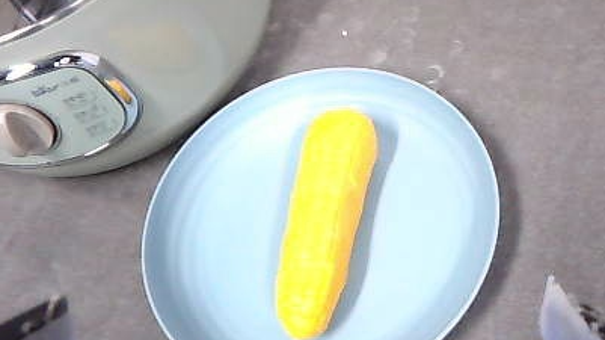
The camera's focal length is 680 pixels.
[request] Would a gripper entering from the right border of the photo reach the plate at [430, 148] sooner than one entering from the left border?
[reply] yes
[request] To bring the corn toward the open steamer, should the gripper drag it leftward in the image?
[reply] yes
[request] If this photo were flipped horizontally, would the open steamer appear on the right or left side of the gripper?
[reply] right
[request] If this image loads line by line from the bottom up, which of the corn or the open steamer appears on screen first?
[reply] the corn
